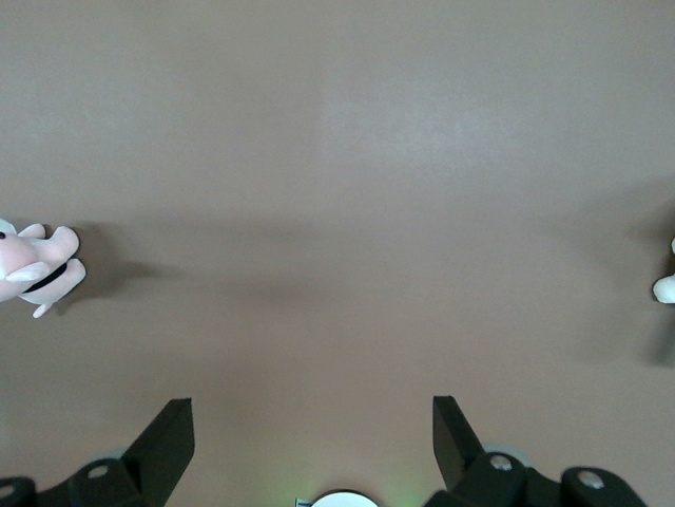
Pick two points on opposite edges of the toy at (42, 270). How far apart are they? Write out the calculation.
True size ≈ 13.5 cm
Endpoints: (42, 226), (42, 314)
Size in pixels = 314 − 226 = 88 px
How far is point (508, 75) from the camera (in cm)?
56.0
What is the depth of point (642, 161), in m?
0.576
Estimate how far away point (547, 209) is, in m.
0.595
